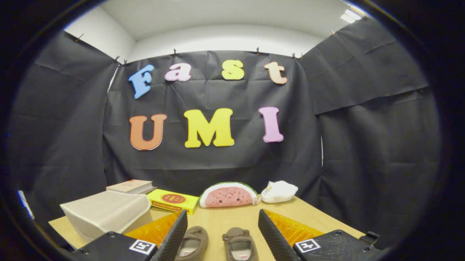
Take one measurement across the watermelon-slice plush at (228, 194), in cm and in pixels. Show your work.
Actual size ~ 28.3 cm
Edge pixels: (200, 196), (256, 193)
Size in pixels = sqrt((256 - 200)**2 + (196 - 193)**2) = 56 px
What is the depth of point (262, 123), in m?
1.061
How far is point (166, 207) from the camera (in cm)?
59.1
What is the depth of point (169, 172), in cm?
100.1
